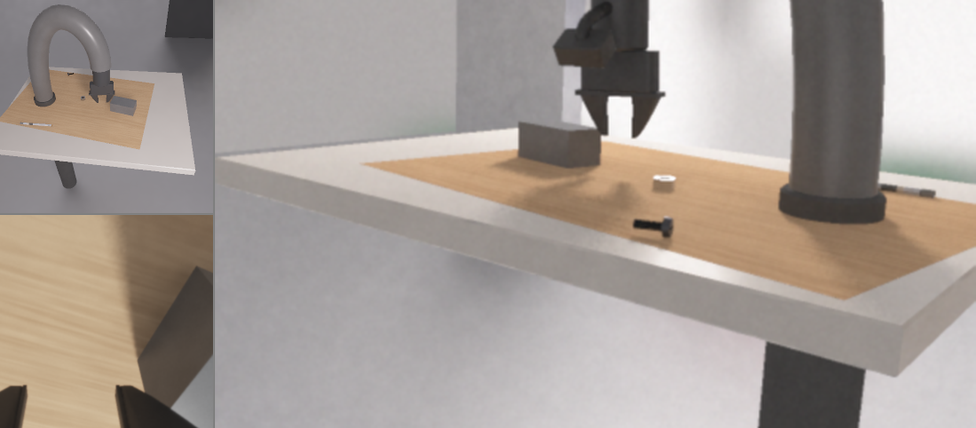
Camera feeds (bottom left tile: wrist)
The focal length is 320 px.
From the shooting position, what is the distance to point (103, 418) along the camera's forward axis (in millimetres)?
165

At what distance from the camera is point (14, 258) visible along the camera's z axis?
4.74 inches

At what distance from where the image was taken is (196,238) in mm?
122

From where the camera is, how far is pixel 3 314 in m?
0.131

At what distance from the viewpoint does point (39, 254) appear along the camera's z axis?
4.74 inches

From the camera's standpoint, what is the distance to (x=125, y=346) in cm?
14.3

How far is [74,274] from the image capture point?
0.125 meters
